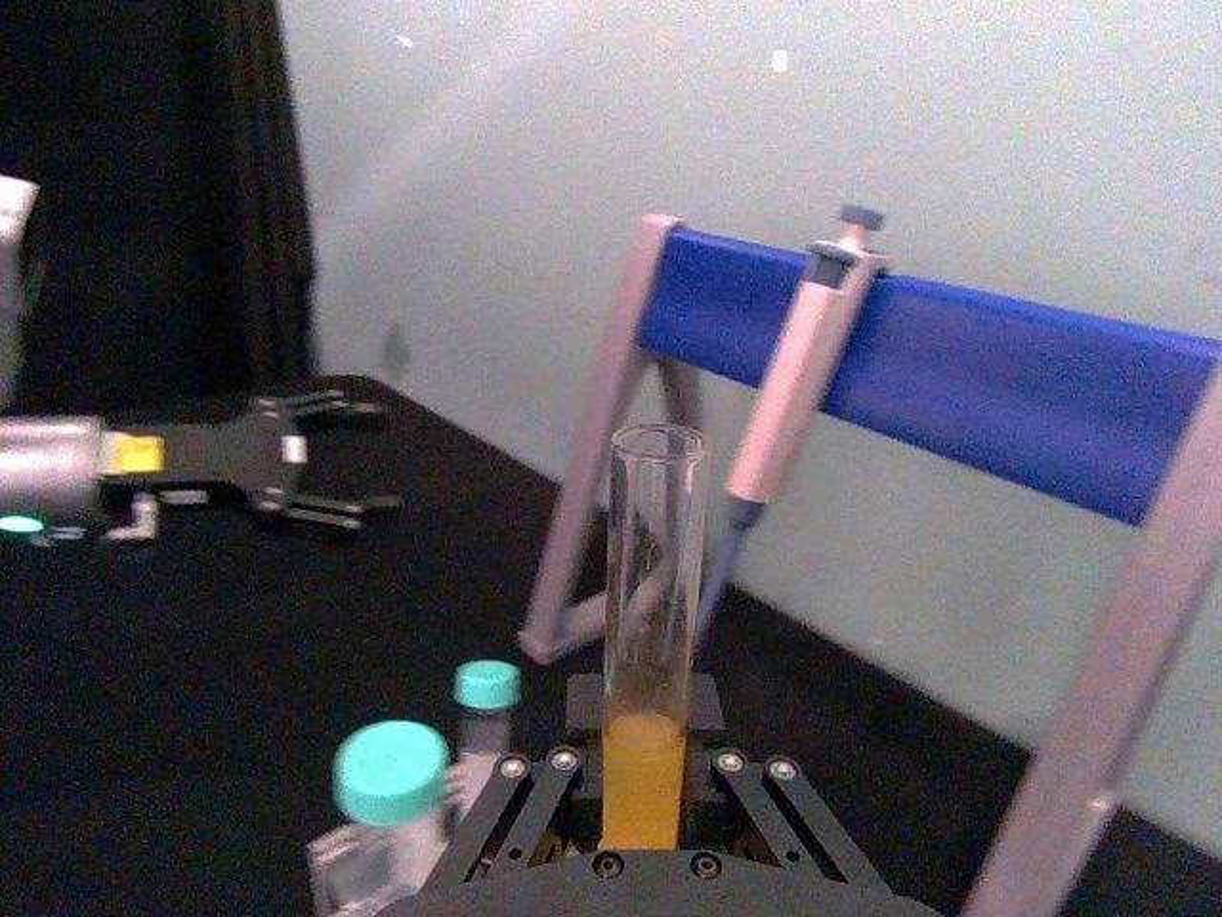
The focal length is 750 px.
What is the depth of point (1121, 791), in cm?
40.7
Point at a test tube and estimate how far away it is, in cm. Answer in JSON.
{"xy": [659, 463], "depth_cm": 11.7}
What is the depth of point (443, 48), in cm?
68.9
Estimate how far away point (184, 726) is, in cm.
39.7
